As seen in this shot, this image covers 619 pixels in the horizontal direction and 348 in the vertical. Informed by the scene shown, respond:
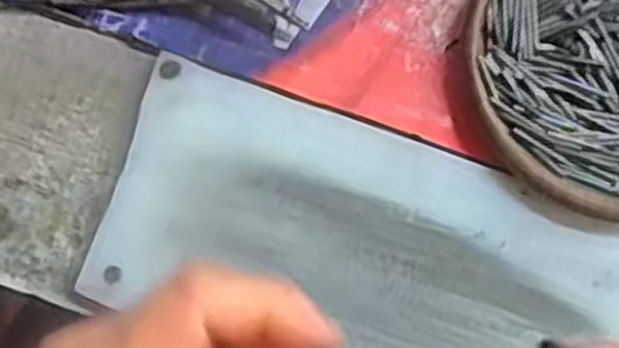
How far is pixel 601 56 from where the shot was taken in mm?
333

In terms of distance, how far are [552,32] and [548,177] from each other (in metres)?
0.053

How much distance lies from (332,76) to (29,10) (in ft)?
0.384

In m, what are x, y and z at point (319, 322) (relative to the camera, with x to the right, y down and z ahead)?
(0.003, 0.039, 0.243)

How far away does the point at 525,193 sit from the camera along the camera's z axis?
0.327 meters

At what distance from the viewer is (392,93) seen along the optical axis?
1.121ft

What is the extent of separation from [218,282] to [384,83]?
135 mm

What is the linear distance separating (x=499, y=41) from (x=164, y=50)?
0.121 m

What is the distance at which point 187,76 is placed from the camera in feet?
1.119

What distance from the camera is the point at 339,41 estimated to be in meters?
0.349

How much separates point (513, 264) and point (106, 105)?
158 mm

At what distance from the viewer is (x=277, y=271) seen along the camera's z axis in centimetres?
32.6

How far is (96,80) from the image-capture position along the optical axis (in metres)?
0.349

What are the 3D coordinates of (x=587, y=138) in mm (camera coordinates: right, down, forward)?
(97, -12, 325)

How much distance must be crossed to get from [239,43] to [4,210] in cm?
10.5

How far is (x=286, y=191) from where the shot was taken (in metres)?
0.331

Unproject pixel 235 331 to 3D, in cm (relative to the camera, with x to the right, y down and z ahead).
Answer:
(-1.9, 4.0, 23.5)

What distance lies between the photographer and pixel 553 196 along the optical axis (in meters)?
0.322
